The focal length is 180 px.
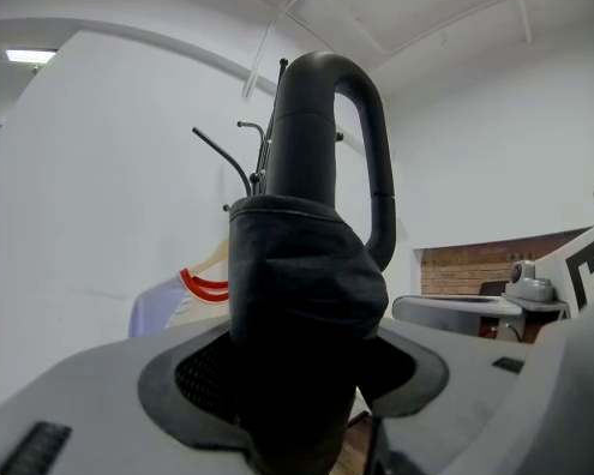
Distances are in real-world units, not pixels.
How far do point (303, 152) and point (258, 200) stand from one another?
0.093 feet

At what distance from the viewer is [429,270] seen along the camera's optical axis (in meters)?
1.329

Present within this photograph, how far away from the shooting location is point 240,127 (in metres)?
0.733

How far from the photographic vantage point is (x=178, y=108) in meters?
0.561

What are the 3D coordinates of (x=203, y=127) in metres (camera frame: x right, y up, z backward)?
(-0.396, 0.456, -0.628)

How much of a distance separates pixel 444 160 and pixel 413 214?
0.550m

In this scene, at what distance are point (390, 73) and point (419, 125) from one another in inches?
27.13

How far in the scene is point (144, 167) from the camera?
1.630ft

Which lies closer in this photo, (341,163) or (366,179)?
(341,163)

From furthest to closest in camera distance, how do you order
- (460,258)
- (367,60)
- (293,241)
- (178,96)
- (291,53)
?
(367,60), (460,258), (291,53), (178,96), (293,241)

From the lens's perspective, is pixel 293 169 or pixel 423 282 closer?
pixel 293 169

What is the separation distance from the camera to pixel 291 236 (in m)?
0.066

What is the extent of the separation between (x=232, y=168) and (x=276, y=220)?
2.425ft

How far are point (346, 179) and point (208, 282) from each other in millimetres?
1074

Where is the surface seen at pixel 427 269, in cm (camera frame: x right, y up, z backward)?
(110.2, -28.7, -134.0)

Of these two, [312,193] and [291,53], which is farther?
[291,53]

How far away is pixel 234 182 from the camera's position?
0.703m

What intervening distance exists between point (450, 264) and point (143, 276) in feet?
6.114

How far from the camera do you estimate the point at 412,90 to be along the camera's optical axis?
143.7 centimetres

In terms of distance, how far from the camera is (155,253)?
0.512 metres

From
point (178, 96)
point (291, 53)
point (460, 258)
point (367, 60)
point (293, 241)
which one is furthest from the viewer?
point (367, 60)

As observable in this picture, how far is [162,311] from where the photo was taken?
0.286 meters

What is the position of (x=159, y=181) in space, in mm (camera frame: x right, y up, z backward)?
(-489, 189, -528)
